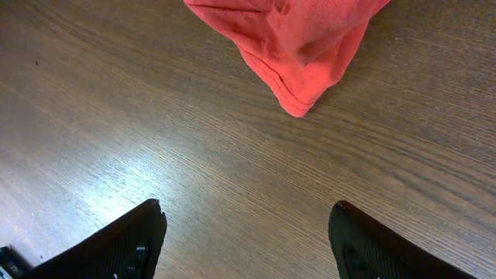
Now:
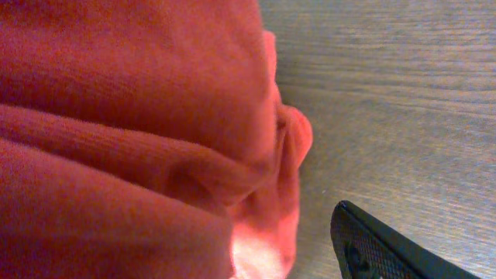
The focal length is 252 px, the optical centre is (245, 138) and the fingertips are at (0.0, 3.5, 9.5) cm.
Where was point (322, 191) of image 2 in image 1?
[396, 38]
